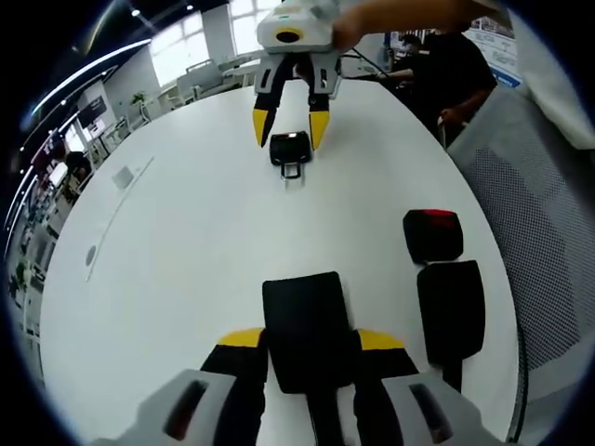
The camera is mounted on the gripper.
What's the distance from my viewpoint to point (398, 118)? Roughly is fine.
318 millimeters
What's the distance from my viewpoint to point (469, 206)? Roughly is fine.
187 millimeters
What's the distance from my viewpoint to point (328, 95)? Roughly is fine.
184 millimeters
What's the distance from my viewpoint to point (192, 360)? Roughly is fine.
117 millimeters
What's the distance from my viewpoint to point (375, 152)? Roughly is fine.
244 millimeters
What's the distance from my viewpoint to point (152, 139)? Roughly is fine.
396 millimeters
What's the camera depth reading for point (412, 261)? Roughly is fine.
156 millimeters
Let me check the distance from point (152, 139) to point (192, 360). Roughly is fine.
607 millimeters
